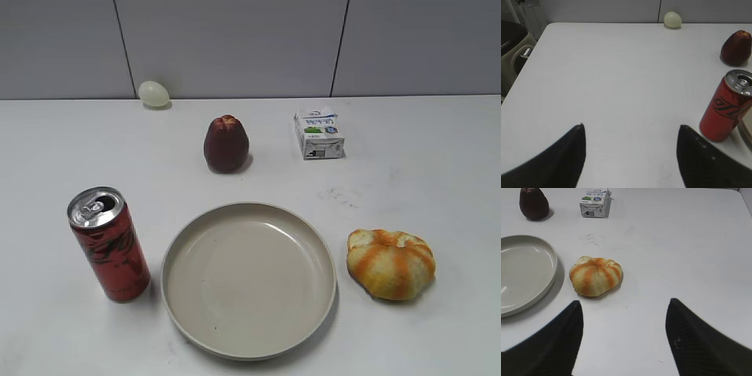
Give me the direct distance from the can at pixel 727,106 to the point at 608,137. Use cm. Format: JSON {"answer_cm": 21.5}
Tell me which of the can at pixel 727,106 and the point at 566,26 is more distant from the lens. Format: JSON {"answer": "point at 566,26"}
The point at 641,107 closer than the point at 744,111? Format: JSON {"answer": false}
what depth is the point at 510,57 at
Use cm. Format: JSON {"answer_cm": 58.9}
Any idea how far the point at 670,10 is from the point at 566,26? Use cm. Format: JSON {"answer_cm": 35.7}
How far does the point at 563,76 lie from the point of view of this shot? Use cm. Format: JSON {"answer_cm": 49.5}
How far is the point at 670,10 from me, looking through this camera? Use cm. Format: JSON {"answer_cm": 64.6}
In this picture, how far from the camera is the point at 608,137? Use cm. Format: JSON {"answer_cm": 37.6}
